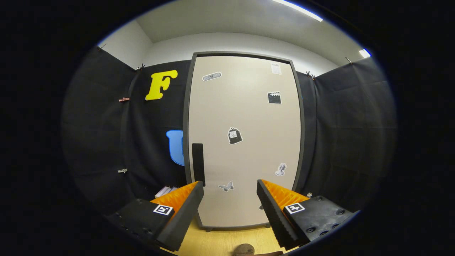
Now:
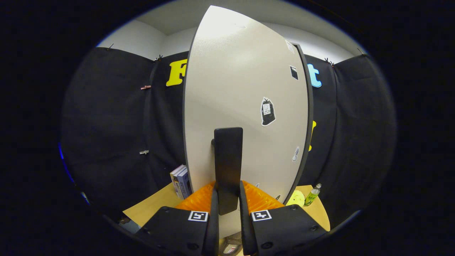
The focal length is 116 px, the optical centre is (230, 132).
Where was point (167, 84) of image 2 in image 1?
[146, 97]
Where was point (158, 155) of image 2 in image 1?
[137, 175]
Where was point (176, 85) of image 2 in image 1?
[156, 99]
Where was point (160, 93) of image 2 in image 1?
[139, 107]
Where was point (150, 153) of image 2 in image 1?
[128, 172]
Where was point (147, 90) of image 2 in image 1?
[125, 103]
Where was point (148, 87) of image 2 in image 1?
[126, 99]
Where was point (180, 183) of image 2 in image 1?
hidden
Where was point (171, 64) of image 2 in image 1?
[152, 75]
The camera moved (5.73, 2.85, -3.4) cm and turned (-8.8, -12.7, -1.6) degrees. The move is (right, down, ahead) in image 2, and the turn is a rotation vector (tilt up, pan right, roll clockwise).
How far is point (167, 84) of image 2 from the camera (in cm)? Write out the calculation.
Match in image 1: (146, 97)
Lens distortion: too large to triangulate
Estimated depth: about 88.8 cm
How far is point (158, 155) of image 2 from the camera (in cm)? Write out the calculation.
Match in image 1: (137, 175)
Lens distortion: too large to triangulate
Estimated depth: about 95.3 cm
